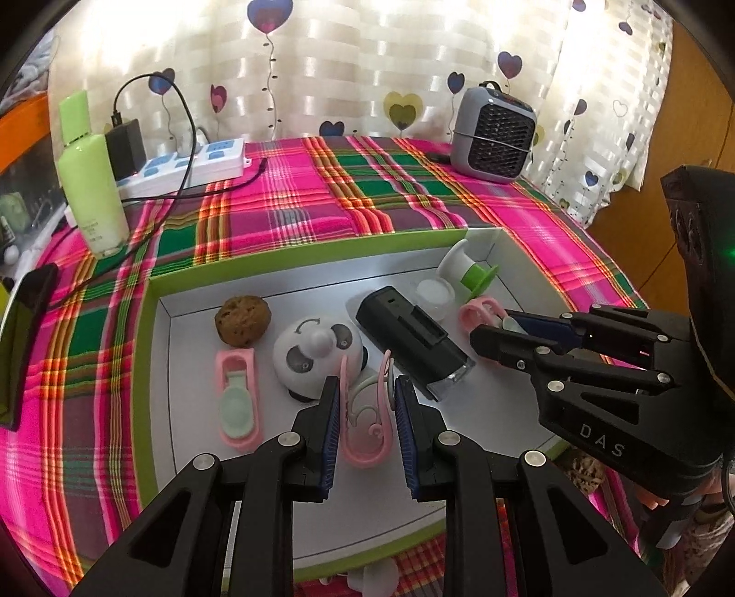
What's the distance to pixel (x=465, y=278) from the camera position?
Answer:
171 mm
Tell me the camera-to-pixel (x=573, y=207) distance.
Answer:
678 mm
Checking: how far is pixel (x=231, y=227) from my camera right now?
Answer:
201 mm
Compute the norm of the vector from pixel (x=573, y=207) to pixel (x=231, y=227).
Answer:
936 mm
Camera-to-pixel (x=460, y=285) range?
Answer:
176 mm
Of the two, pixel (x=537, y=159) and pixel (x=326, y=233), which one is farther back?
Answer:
Pixel (x=537, y=159)
